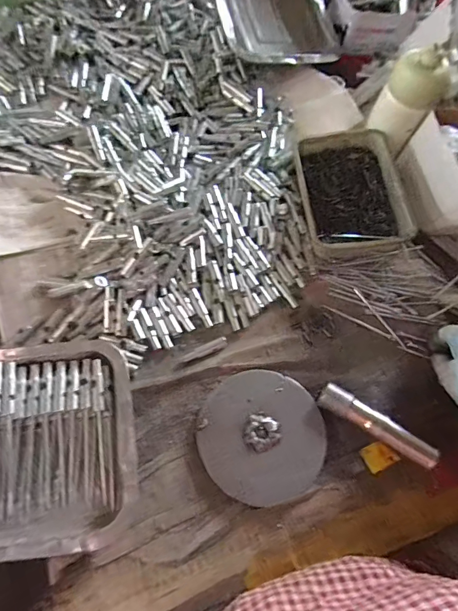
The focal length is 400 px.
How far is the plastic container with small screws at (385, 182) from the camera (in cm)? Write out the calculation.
Edges: (341, 131), (369, 254)
Physical span ≈ 16.2 cm
Span in the image = sqrt((369 - 341)^2 + (254 - 131)^2) = 126 px
Depth = focal length * physical span / span in the image = 400 * 16.2 / 126 = 51.4 cm
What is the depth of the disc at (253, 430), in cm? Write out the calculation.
Edges: (260, 369), (260, 507)
Physical span ≈ 13.7 cm
Span in the image = 507 - 369 = 138 px
Depth = focal length * physical span / span in the image = 400 * 13.7 / 138 = 39.7 cm
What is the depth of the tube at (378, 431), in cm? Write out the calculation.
Edges: (321, 391), (438, 462)
Physical span ≈ 14.1 cm
Span in the image = sqrt((438 - 321)^2 + (462 - 391)^2) = 137 px
Depth = focal length * physical span / span in the image = 400 * 14.1 / 137 = 41.2 cm
